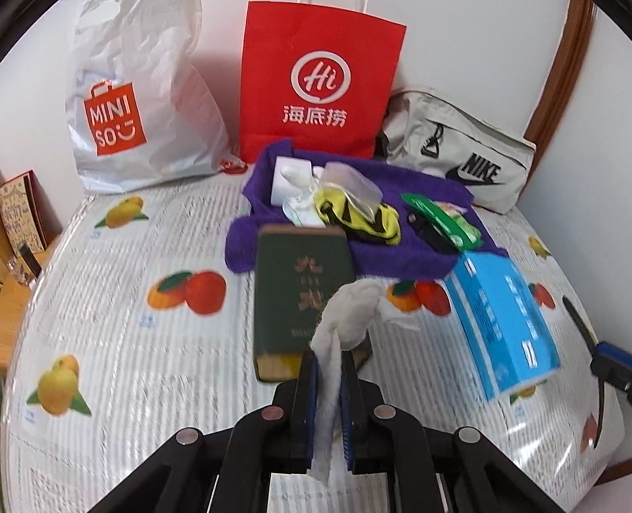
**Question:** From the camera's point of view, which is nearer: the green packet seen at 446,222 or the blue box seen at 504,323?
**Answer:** The blue box, by the look of it.

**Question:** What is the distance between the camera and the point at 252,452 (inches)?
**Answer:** The camera is 2.1in from the point at 252,452.

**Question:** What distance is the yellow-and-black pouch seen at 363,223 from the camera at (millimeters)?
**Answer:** That's 309mm.

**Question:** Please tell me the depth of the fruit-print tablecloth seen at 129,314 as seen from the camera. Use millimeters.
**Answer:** Close to 218mm.

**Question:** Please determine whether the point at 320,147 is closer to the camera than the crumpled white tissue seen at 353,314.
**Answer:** no

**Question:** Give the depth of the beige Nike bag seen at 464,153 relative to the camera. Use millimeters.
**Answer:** Around 410mm.

